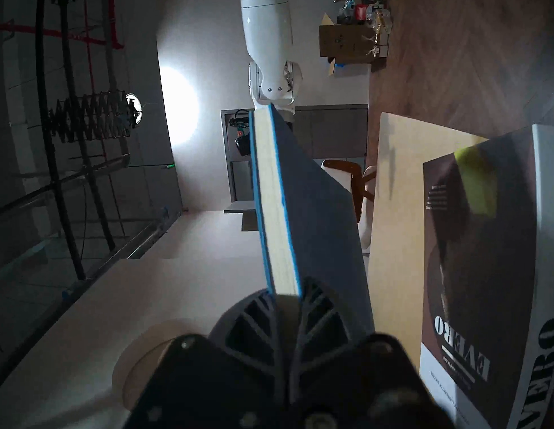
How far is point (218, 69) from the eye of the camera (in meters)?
3.73

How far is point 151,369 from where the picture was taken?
184.8 centimetres

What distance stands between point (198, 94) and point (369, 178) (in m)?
2.82

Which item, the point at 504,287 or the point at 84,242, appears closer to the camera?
the point at 504,287

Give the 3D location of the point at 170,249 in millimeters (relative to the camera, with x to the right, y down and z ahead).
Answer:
(-1369, 448, 3529)

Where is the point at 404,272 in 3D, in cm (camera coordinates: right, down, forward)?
(25.4, 11.6, 52.9)

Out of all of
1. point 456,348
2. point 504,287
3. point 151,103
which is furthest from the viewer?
point 151,103

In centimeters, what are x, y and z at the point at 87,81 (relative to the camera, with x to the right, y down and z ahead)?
(-352.6, -244.7, 461.0)

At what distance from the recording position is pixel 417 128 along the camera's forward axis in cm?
44.5

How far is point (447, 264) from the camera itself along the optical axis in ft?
0.75

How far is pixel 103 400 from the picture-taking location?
140.7 cm

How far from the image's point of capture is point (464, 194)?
199 mm

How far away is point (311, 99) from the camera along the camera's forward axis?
376.7 cm

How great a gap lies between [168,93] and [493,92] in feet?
13.26

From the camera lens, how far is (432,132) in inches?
15.38

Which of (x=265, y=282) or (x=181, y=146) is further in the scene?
(x=181, y=146)

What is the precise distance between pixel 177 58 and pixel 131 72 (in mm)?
1939

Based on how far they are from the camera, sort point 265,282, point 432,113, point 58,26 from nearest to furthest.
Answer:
point 432,113 → point 265,282 → point 58,26

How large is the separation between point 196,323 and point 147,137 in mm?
4582

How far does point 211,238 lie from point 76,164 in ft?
9.93

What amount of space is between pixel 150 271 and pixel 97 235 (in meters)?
2.40

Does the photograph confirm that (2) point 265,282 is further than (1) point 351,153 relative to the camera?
No

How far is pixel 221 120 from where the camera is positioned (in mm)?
4016
